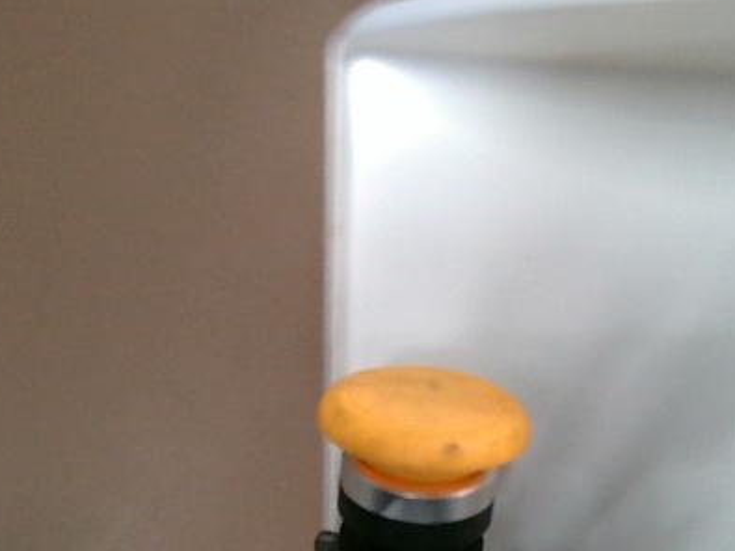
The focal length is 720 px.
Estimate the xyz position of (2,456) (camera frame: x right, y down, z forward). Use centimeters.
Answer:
(-21.4, 10.8, 44.1)

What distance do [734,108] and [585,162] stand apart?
0.03 m

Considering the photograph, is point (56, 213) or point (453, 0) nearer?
point (453, 0)

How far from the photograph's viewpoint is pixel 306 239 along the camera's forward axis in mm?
394

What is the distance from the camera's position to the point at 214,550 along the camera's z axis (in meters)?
0.43

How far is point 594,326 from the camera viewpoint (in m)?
0.15

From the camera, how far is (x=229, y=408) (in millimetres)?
415

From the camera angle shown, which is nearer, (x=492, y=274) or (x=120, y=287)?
(x=492, y=274)

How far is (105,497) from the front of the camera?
0.44m

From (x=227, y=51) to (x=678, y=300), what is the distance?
295 millimetres

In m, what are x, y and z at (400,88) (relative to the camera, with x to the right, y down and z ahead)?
(0.007, -0.038, 0.153)

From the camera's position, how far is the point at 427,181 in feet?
0.51

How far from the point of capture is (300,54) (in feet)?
1.25

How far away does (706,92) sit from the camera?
0.14 metres

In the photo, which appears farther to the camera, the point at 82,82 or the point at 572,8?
the point at 82,82

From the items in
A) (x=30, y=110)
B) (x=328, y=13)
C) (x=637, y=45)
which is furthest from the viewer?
(x=30, y=110)

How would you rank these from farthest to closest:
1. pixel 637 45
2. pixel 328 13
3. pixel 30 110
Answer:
pixel 30 110 → pixel 328 13 → pixel 637 45

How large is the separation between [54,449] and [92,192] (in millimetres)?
153

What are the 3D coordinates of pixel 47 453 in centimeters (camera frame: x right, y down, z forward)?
(-18.6, 10.5, 43.6)

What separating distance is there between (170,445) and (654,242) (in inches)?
13.45

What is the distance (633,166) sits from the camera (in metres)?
0.15

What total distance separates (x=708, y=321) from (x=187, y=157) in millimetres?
306

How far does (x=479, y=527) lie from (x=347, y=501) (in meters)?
0.03
